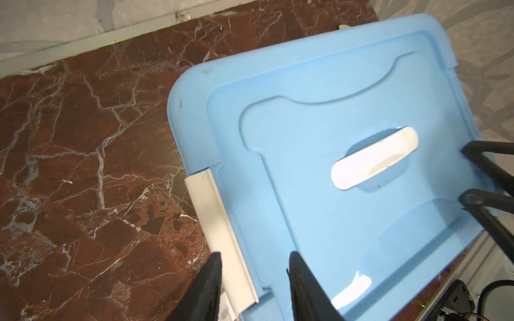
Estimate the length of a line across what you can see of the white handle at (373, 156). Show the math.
Actual size ≈ 2.5 cm
Edge pixels: (368, 146), (381, 171)
Size in pixels = √((381 − 368)² + (171 − 146)²) = 28 px
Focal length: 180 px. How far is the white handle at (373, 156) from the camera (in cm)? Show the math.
Depth = focal length × actual size ÷ size in pixels = 180 × 2.5 ÷ 28 = 16.1 cm
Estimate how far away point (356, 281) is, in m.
0.151
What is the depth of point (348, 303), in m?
0.148
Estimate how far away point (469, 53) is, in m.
0.398
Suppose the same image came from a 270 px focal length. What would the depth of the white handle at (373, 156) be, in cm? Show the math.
Depth = focal length × actual size ÷ size in pixels = 270 × 2.5 ÷ 28 = 24.1 cm
